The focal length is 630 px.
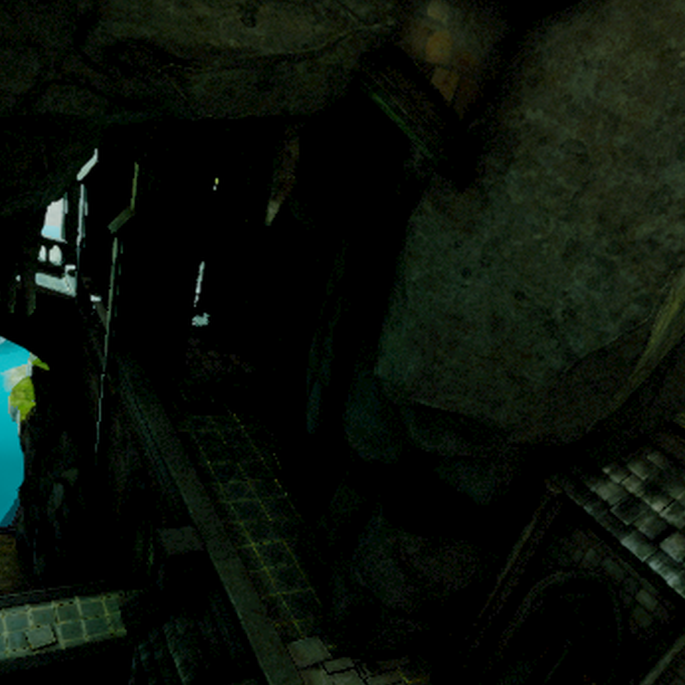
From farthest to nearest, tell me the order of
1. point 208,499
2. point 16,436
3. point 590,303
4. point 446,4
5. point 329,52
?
point 16,436
point 208,499
point 590,303
point 446,4
point 329,52

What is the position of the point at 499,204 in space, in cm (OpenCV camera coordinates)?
(202, -167, 874)

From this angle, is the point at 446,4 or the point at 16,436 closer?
the point at 446,4

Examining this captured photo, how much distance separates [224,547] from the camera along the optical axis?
14668mm

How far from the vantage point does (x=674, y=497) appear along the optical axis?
34.3ft

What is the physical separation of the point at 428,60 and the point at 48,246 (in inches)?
1011

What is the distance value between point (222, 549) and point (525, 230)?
1020 centimetres

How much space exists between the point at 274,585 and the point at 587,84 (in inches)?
480

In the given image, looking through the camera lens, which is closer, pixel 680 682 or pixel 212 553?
pixel 680 682

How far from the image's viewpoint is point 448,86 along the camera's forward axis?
319 inches

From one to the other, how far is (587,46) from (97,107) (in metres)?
5.36

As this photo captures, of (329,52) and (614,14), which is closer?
(329,52)

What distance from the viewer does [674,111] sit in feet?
25.0

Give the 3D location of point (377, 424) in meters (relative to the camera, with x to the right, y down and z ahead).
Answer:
(0.65, 1.68, 12.15)

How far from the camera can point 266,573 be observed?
15.2 meters

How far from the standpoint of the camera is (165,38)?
626 cm

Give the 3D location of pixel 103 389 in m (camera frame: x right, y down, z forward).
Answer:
(-8.61, 1.84, 22.53)

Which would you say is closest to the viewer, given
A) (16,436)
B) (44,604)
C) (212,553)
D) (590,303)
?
(590,303)

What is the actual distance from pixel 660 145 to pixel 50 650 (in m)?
20.9

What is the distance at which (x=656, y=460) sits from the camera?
1096 centimetres

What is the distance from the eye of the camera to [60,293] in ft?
88.1

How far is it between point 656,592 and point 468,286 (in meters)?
5.83

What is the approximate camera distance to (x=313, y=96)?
24.5 feet
